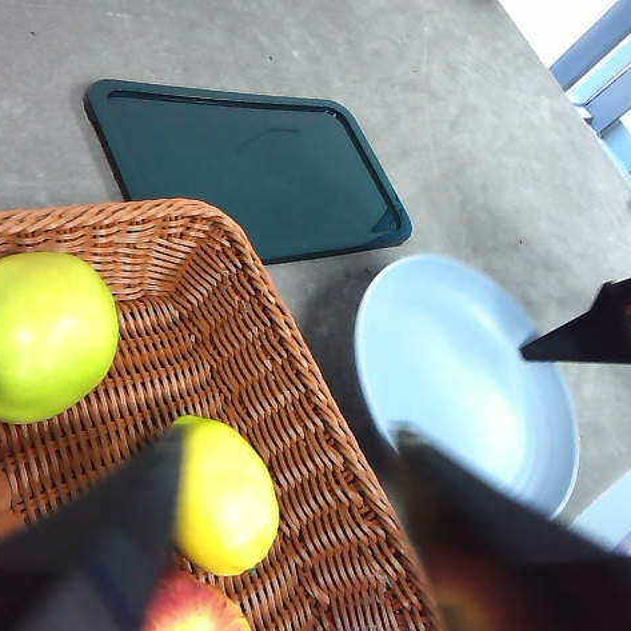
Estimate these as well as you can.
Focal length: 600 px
* **approach-axis distance from the fingertips to the basket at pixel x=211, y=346:** 22.9cm
* **range to the light-blue plate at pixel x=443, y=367 from gripper tips:** 38.4cm
* **tool tip to the lemon:** 15.9cm
* **the green apple horizontal offset from tool tip:** 10.8cm to the left
* **lateral correction for the basket:** left
